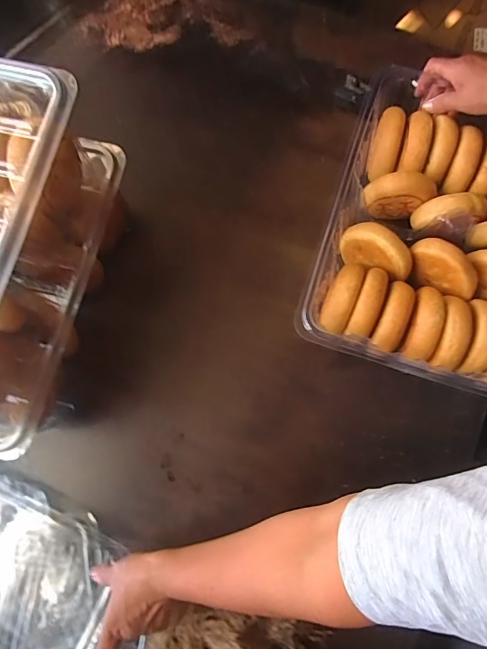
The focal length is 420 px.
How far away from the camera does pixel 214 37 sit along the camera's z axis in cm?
75.9

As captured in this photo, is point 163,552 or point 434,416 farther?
point 434,416

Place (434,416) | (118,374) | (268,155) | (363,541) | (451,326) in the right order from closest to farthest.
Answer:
(363,541) → (451,326) → (434,416) → (118,374) → (268,155)

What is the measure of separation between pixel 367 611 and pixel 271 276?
0.464 metres

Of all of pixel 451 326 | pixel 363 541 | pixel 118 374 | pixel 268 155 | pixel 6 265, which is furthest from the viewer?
pixel 268 155

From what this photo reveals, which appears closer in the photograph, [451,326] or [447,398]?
[451,326]

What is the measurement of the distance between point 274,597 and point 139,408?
1.186ft

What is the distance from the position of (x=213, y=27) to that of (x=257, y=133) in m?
0.226

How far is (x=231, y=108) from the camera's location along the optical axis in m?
0.719

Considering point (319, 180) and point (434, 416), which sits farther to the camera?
point (319, 180)

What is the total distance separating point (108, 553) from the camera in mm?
559

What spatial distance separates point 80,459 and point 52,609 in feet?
0.603

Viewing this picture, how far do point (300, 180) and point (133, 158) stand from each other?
26.7 cm

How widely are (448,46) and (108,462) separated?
6.150 feet

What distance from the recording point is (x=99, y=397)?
2.064 ft

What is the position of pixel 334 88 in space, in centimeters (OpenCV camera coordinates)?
(15.4, -39.0, 70.4)

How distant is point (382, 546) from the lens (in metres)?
0.241

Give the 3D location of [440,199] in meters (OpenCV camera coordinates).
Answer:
(0.259, -0.164, 0.536)

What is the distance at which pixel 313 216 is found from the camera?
0.656m

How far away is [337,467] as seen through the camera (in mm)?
557

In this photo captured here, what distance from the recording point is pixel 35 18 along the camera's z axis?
0.819 meters

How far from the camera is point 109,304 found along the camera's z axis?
669mm

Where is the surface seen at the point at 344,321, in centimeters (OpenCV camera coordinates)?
(12.6, -0.3, 51.1)
